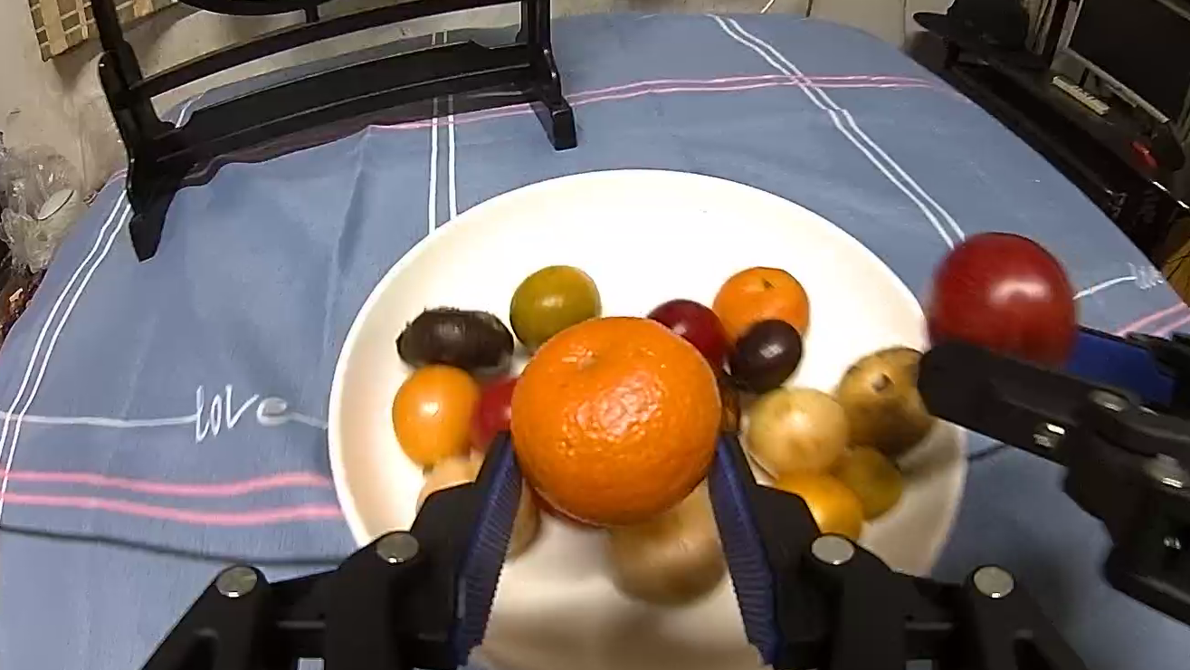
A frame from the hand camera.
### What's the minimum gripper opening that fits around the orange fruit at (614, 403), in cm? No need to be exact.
Looks like 4 centimeters.

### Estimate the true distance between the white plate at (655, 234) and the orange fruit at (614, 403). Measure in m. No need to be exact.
My estimate is 0.20 meters.

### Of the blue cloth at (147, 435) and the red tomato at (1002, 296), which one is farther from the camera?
The blue cloth is farther.

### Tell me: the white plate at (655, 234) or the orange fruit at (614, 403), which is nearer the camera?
I'd say the orange fruit.

